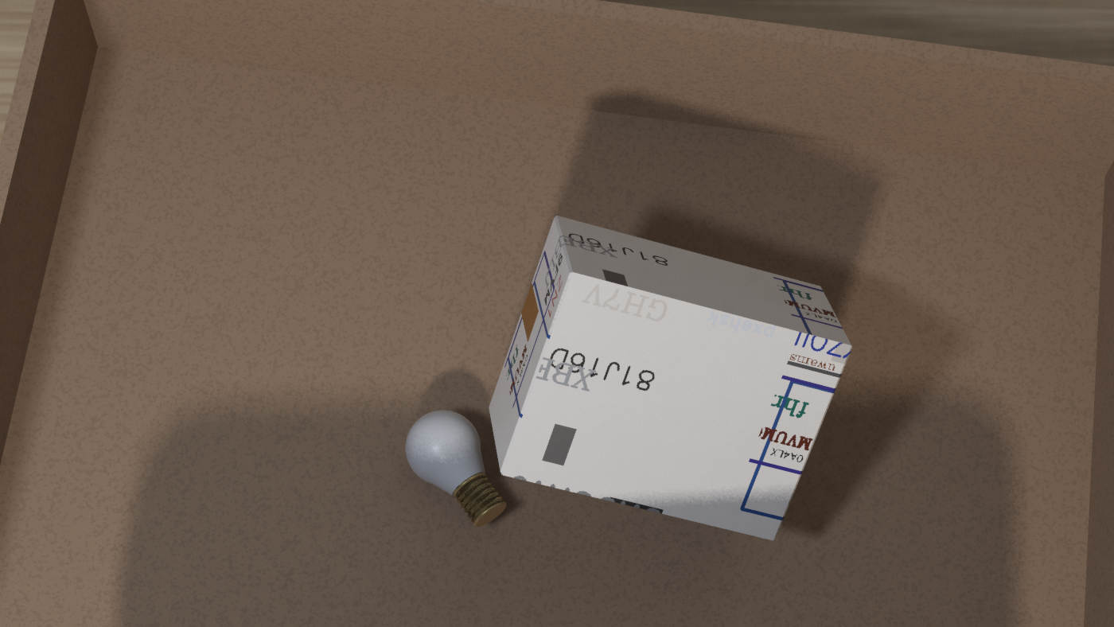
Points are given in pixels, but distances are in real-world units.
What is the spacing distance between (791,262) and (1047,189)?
0.339 ft

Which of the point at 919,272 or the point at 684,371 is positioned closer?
the point at 684,371

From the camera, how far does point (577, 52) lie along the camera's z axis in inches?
34.13

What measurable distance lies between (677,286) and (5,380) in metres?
0.243

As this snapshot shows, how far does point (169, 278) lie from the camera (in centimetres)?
87.6

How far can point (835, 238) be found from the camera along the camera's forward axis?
2.918ft

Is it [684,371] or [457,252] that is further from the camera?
[457,252]

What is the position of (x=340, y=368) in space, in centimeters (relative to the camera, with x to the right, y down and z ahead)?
(-7.8, 2.0, 86.4)

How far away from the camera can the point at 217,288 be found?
875 millimetres

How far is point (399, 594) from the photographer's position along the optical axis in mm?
832

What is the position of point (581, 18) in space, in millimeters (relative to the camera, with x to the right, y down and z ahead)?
(9, -105, 844)

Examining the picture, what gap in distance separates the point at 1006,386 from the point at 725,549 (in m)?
0.122

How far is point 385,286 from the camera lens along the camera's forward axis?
877 millimetres

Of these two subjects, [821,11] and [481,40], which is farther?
[821,11]

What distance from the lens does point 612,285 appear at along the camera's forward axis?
76.3 centimetres

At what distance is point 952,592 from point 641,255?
16.7cm

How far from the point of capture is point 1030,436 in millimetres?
861

